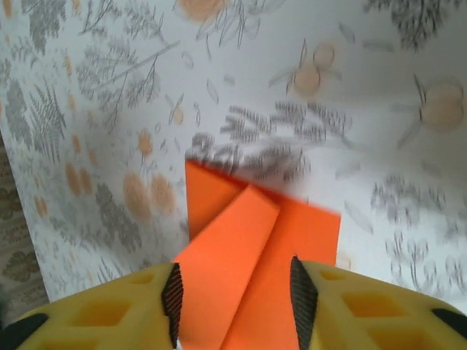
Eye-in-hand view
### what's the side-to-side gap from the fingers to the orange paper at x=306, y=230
Right by 0.032 metres

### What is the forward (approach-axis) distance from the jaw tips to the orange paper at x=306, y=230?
~0.044 metres

